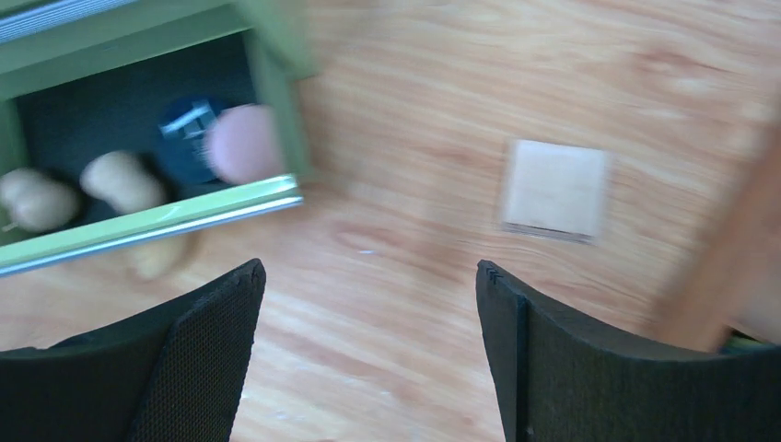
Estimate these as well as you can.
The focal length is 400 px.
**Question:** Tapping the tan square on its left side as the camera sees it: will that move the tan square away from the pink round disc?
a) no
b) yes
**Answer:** b

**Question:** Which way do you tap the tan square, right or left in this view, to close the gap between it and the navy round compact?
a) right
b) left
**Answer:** b

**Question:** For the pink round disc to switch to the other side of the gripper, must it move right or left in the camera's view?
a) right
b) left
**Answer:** a

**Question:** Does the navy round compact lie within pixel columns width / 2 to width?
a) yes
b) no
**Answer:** b

